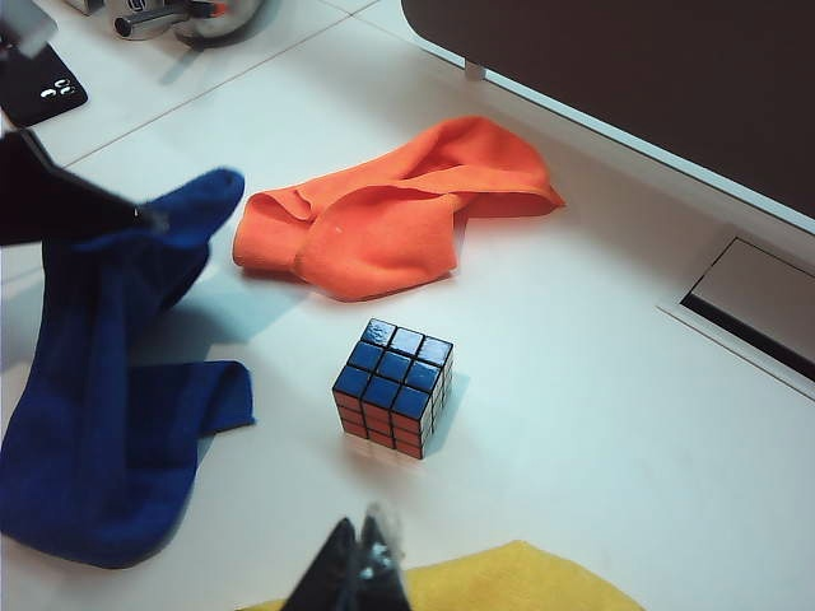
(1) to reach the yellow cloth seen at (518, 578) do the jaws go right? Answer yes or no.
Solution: yes
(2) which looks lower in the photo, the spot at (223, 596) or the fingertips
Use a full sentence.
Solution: In the photo, the spot at (223, 596) appears lower than the fingertips.
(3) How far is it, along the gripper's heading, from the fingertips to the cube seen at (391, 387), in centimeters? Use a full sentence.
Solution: The cube seen at (391, 387) lies ahead of the gripper tips, along the gripper axis, by 20 cm.
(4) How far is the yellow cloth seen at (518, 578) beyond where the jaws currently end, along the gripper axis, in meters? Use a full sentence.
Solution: Depth-wise, along the approach, the yellow cloth seen at (518, 578) lies in front of the fingers by 0.12 m.
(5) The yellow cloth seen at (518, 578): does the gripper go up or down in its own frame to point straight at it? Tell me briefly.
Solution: It's down in the gripper's frame.
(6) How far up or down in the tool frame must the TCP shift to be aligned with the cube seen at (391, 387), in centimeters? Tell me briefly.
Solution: Go 14 cm down.
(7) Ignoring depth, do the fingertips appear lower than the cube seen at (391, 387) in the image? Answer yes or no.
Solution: Yes.
